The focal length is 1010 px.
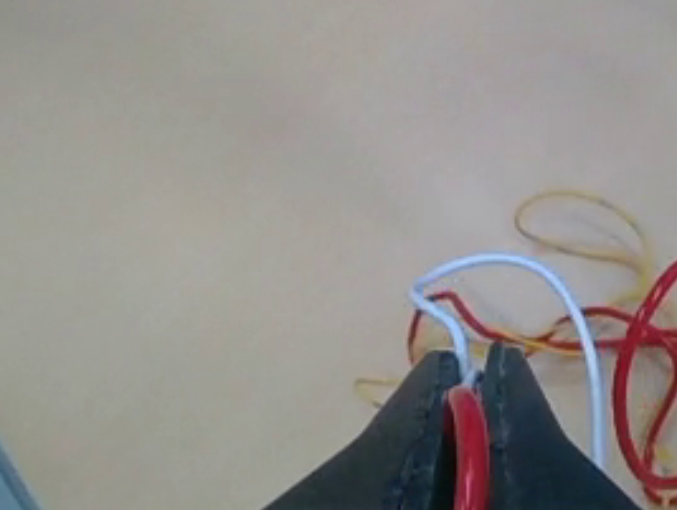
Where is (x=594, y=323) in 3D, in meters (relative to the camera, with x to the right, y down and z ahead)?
(0.084, 0.023, 0.323)

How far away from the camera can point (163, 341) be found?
1.299ft

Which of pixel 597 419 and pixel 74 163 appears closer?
pixel 597 419

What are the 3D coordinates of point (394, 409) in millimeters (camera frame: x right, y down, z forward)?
(7, 18, 117)

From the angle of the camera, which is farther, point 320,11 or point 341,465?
point 320,11

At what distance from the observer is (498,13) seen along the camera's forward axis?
398 mm

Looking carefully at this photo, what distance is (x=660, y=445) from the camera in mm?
296

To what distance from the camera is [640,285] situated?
32.2cm

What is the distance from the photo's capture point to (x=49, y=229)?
0.45m

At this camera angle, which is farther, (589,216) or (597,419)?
(589,216)

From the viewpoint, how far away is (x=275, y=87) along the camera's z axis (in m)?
0.43

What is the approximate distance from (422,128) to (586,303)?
102 millimetres

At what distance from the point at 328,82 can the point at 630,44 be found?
0.12m

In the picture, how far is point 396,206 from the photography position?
37.8cm

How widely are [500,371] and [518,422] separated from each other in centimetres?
2.1

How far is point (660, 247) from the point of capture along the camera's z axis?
0.33 metres

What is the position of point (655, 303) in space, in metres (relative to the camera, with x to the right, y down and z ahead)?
(0.101, 0.016, 0.311)

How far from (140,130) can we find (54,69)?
71 millimetres

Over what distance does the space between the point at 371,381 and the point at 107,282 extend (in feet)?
0.42

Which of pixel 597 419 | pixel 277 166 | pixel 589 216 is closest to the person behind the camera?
pixel 597 419

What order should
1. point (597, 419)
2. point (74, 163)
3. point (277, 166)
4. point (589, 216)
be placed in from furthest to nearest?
point (74, 163), point (277, 166), point (589, 216), point (597, 419)

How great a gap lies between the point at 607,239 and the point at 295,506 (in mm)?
264

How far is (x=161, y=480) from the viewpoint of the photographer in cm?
37.0
